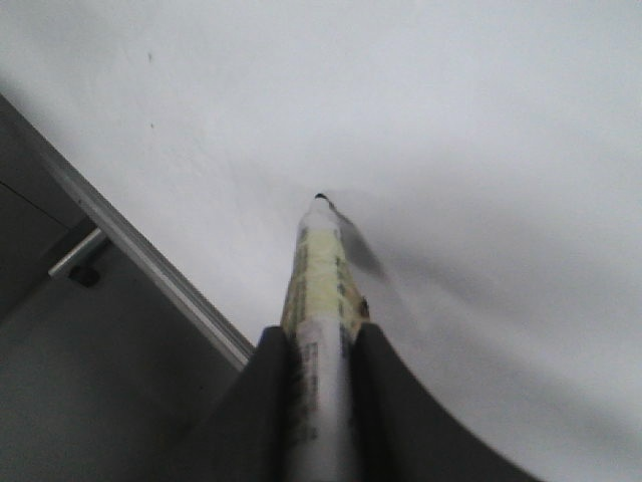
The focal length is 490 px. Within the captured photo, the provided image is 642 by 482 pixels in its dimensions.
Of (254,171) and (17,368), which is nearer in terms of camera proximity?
(254,171)

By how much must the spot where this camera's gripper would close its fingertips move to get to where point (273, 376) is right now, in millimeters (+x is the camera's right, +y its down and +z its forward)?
(-10, -5, -28)

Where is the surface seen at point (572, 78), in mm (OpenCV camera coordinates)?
(64, -39, 128)

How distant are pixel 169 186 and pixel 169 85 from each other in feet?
0.170

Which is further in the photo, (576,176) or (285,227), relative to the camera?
(285,227)

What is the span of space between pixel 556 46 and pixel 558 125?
0.020 metres

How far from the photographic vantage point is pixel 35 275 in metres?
1.289

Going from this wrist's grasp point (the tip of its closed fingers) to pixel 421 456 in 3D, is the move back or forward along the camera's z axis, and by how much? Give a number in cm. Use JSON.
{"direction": "back", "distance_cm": 5.1}

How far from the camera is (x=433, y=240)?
166 mm

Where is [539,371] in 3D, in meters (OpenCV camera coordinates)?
(0.067, 0.044, 0.154)

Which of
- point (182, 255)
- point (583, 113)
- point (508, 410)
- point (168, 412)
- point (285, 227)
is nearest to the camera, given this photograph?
point (583, 113)

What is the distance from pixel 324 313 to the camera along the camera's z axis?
110mm

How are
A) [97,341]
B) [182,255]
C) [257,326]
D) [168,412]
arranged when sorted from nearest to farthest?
1. [257,326]
2. [182,255]
3. [168,412]
4. [97,341]

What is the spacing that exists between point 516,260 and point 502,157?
0.031 meters

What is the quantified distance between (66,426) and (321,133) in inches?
49.05

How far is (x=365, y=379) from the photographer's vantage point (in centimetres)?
9.2

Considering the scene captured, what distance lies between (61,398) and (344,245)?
124.9cm

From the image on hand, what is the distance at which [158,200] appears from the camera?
0.274 m

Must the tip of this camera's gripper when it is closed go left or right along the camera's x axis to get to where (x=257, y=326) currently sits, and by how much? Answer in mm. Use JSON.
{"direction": "left", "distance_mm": 34}

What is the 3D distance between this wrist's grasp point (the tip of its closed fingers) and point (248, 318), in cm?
13.5

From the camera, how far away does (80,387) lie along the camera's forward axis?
1.194 metres

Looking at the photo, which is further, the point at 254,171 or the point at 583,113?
the point at 254,171

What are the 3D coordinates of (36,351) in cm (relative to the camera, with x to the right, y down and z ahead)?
(-72.7, 30.5, 124.9)

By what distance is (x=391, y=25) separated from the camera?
159mm

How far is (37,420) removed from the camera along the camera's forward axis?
117.5 centimetres

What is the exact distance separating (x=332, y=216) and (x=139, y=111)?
0.535 ft

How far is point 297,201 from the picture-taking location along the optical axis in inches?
7.99
